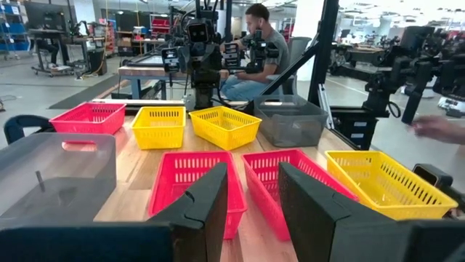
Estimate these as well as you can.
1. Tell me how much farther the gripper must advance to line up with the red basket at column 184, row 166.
roughly 26.5 cm
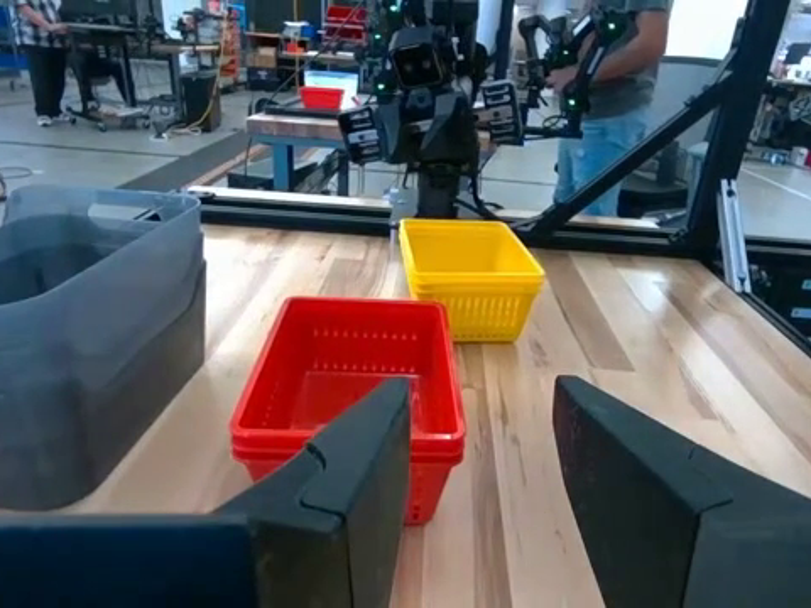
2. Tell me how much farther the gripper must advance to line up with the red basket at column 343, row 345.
roughly 27.1 cm
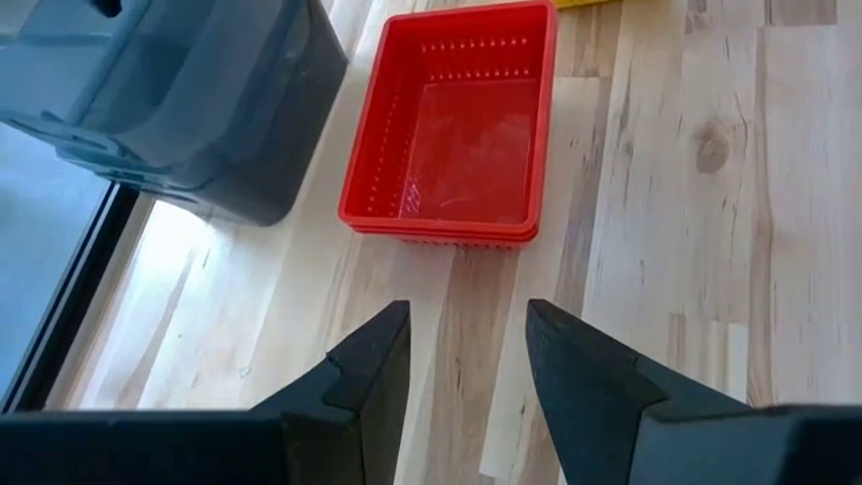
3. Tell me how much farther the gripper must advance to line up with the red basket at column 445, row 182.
roughly 21.8 cm
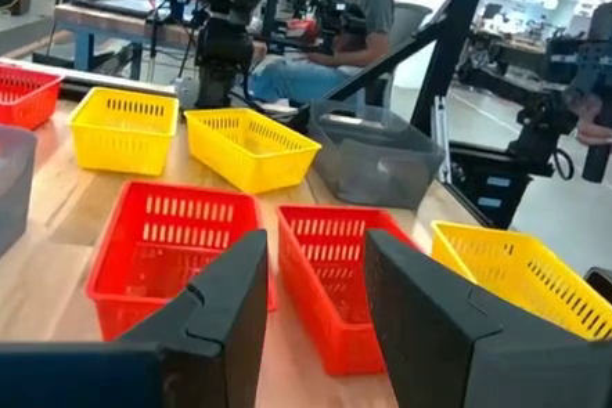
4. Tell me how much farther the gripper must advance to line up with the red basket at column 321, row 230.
roughly 28.0 cm
